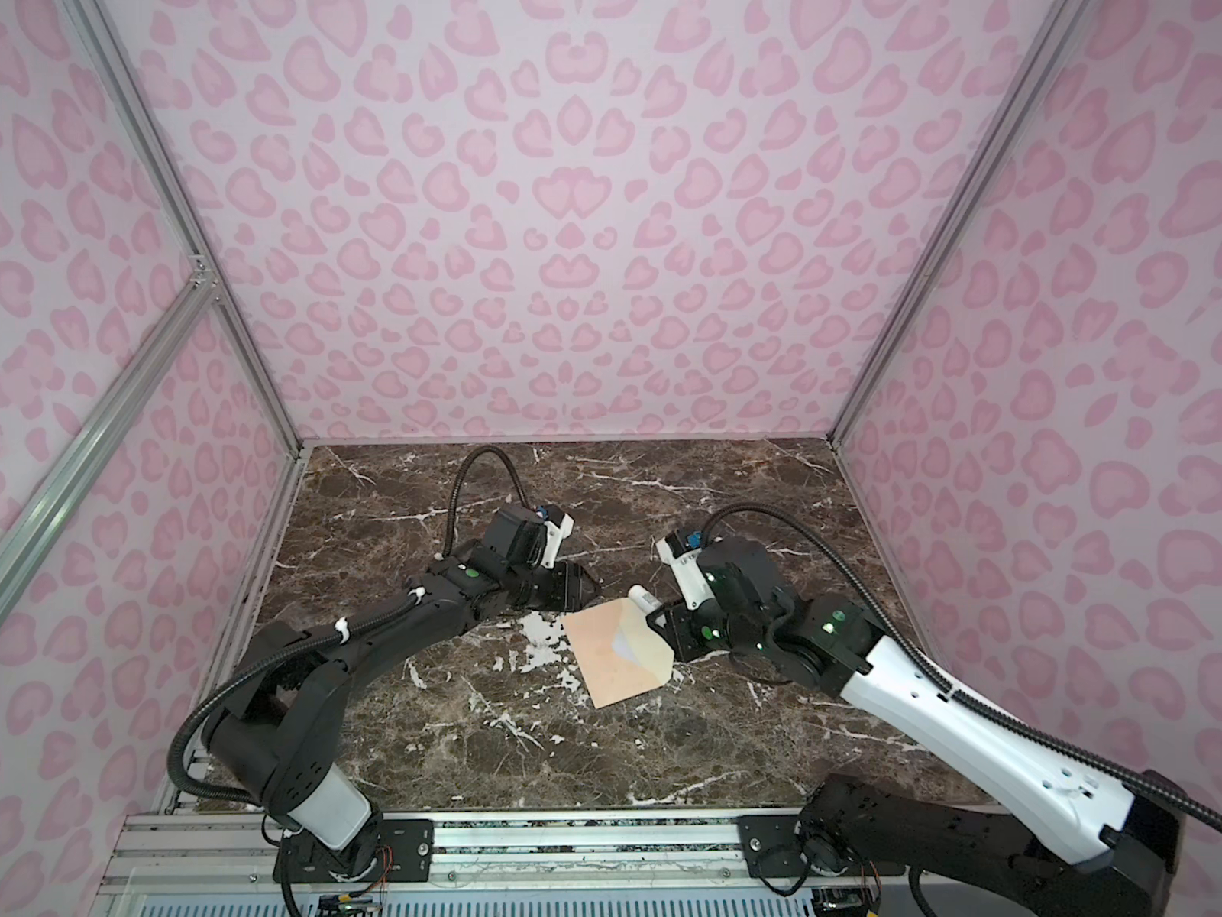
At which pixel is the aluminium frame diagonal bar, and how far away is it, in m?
(179, 320), 0.854 m
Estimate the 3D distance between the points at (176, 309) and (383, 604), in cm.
63.9
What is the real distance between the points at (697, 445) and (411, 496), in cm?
61.2
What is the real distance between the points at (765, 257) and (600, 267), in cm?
27.9
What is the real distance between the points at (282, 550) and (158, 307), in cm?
44.8
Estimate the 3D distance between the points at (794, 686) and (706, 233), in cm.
73.8
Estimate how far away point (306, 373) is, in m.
1.14
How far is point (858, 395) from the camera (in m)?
1.16
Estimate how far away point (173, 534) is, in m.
0.90
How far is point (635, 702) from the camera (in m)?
0.88
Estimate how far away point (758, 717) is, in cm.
86.0
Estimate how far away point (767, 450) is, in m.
1.21
